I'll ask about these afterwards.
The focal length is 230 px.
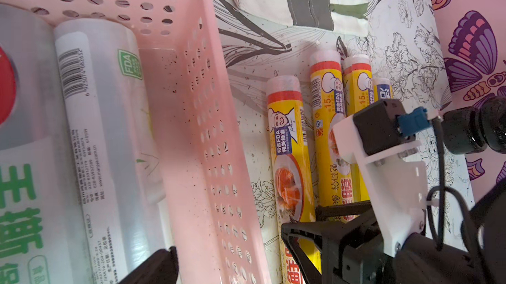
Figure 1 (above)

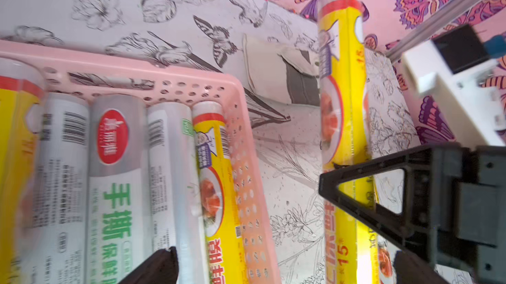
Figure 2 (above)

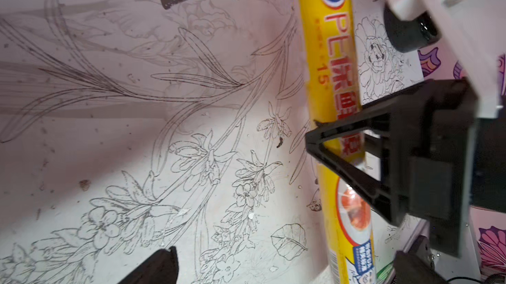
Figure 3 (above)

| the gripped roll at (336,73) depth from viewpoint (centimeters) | 15.2 |
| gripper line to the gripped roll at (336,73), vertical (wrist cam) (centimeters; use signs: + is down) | -5.1 |
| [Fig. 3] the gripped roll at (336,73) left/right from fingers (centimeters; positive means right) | 3.2 |
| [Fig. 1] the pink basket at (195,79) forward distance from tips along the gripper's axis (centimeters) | 13.3 |
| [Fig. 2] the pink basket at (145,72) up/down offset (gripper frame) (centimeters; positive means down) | -3.5 |
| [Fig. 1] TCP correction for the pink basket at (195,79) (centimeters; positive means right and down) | (-7.7, -3.6) |
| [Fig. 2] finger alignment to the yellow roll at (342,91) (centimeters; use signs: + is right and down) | (4.6, -3.1) |
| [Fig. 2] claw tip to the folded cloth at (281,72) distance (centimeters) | 38.0 |
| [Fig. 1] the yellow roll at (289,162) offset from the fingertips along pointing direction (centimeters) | 13.6 |
